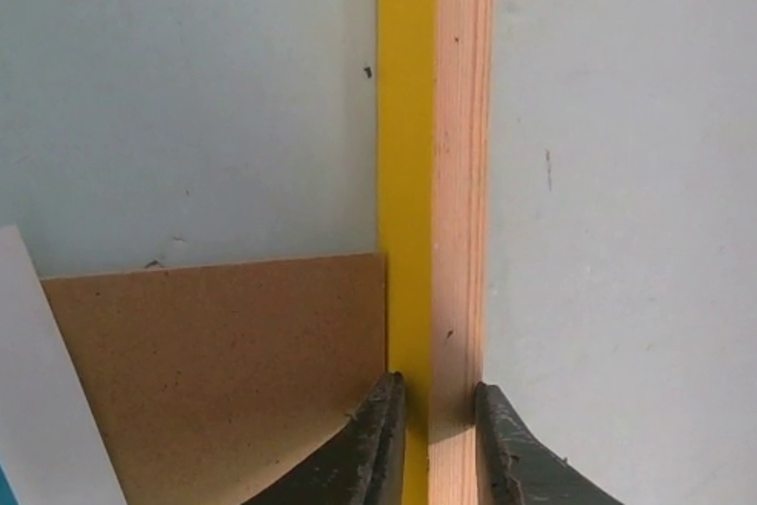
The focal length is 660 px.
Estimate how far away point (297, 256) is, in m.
0.133
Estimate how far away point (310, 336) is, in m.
0.131
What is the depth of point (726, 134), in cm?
23.0
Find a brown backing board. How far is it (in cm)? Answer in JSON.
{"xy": [226, 354], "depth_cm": 12.2}
